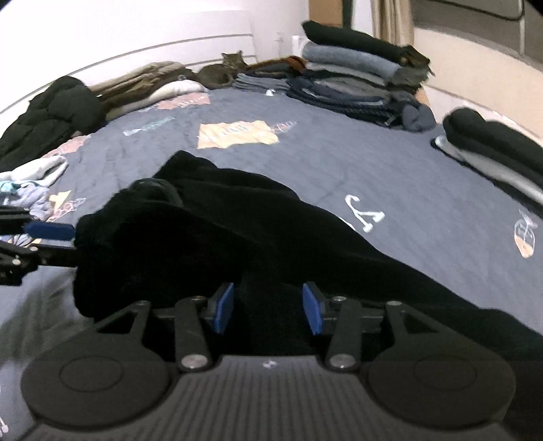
**Let me check the distance from the surface at (454, 276) to the surface at (249, 51). Answer in inches.**
68.9

**Is the surface at (181, 336) set back farther from the camera than the surface at (249, 51)?**
no

**the depth at the surface at (474, 155) in inches?**
15.9

**I want to know how far the surface at (454, 276) is from the camera. Answer in inches.**
9.3

